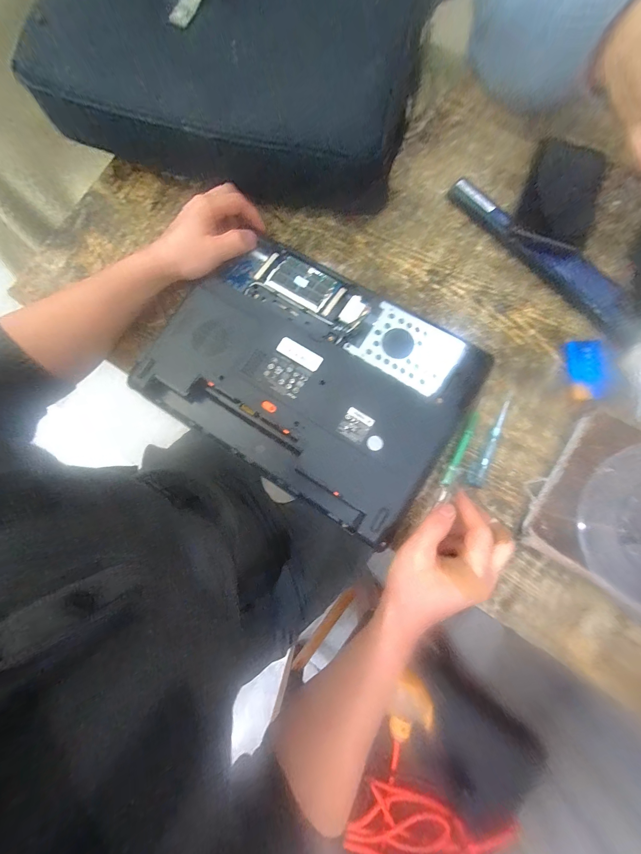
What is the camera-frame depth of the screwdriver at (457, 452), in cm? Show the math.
Opposite edges: (477, 412), (438, 502)
Real size across the line of sight: about 10.4 cm
Size in pixels = sqrt((477 - 438)^2 + (502 - 412)^2) = 98 px
Focal length: about 300 px
Depth = focal length * real size / size in pixels = 300 * 10.4 / 98 = 31.8 cm
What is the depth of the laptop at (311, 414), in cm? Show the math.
Opposite edges: (185, 294), (441, 457)
Real size across the line of sight: about 33.3 cm
Size in pixels = sqrt((441 - 185)^2 + (457 - 294)^2) = 303 px
Depth = focal length * real size / size in pixels = 300 * 33.3 / 303 = 33.0 cm
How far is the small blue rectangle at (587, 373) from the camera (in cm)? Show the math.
Opposite edges: (586, 340), (586, 399)
Real size across the line of sight: about 6.5 cm
Size in pixels = 399 - 340 = 59 px
Depth = focal length * real size / size in pixels = 300 * 6.5 / 59 = 33.1 cm
